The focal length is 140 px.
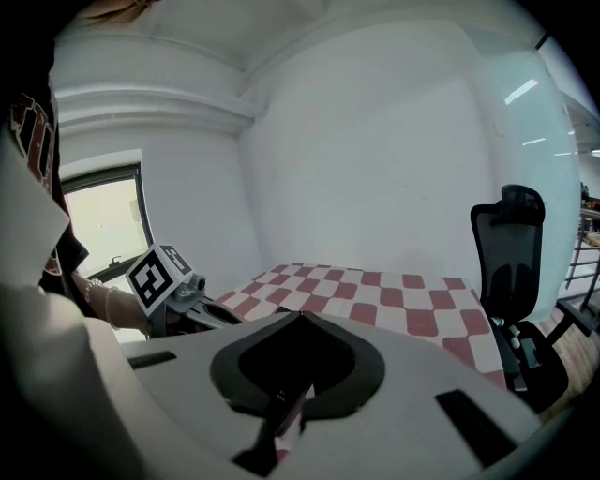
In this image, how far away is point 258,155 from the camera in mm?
1291

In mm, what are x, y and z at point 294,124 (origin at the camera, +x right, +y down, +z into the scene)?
(-67, -973, 983)

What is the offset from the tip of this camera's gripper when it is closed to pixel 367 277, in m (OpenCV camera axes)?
(0.233, 0.074, 0.355)

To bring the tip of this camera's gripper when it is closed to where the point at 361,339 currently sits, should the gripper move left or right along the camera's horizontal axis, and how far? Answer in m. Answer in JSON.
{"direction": "right", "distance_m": 0.038}

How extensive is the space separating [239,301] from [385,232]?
37.33 inches

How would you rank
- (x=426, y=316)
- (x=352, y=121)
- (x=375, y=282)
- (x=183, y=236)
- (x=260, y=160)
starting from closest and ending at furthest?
1. (x=426, y=316)
2. (x=375, y=282)
3. (x=352, y=121)
4. (x=183, y=236)
5. (x=260, y=160)

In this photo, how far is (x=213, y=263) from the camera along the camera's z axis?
129.4cm

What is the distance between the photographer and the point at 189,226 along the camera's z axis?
1.096 meters

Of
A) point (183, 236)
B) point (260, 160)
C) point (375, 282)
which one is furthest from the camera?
point (260, 160)

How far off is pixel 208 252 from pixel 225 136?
129.1 centimetres

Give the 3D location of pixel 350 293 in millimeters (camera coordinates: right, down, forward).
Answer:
(142, 158, 402)

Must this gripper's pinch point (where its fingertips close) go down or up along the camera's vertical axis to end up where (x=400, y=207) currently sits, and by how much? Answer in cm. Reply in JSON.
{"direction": "up", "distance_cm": 27.0}

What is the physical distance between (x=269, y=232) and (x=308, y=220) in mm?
541

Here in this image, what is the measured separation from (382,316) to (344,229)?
2.702ft

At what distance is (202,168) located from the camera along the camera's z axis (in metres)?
1.130

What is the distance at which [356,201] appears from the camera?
0.943m

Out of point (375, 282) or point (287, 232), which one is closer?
point (375, 282)

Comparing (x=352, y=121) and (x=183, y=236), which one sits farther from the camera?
(x=183, y=236)

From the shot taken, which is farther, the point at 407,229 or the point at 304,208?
the point at 304,208

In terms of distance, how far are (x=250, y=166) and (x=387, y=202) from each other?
4.500 ft

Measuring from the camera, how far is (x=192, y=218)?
1.115 meters

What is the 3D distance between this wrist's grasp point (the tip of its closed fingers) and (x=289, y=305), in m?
0.325

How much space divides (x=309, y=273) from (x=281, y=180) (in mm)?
977

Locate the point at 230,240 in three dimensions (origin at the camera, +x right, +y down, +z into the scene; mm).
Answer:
(-789, -10, 1445)

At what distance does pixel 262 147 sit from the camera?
123.6 cm

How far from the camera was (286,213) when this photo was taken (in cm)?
132.1

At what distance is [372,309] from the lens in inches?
12.68
